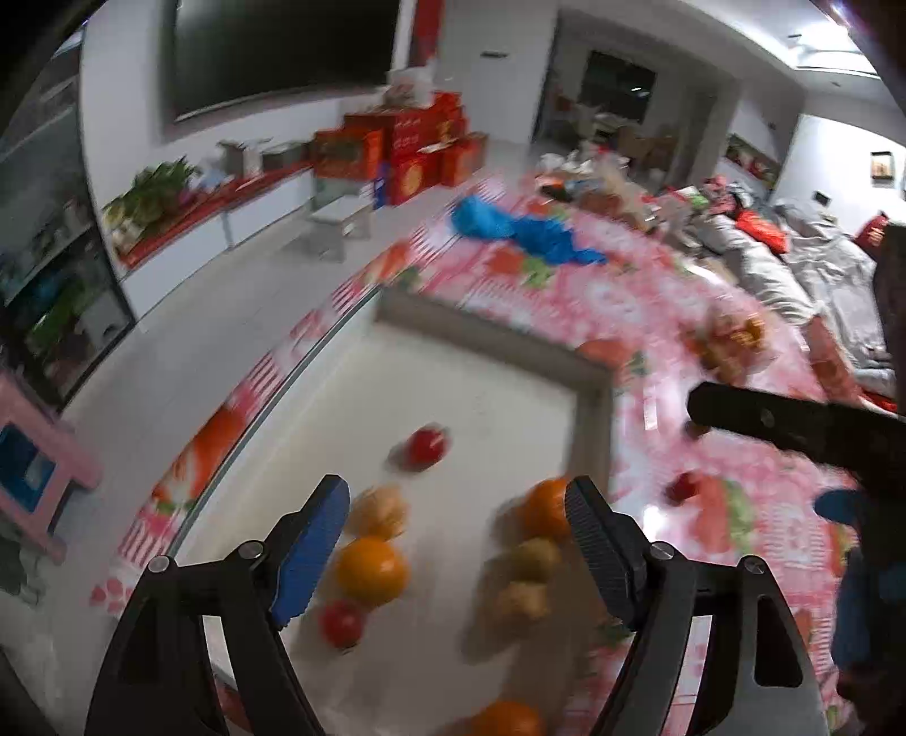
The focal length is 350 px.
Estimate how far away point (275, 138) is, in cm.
140.4
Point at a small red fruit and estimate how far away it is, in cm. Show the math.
Pixel: (429, 443)
Edge pixels: (405, 457), (447, 436)
Size in the image = √((447 − 405)² + (457 − 436)²) = 47 px
Physical size ≈ 2.9 cm
Distance = focal length × physical size ÷ size in the image = 350 × 2.9 ÷ 47 = 21.6 cm
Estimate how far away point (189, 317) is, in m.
1.033
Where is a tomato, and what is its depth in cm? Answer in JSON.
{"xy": [341, 617], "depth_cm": 13.2}
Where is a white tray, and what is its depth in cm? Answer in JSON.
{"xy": [524, 407], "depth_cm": 25.8}
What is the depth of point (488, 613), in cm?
16.1
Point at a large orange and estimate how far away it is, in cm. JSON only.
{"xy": [372, 573], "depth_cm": 14.1}
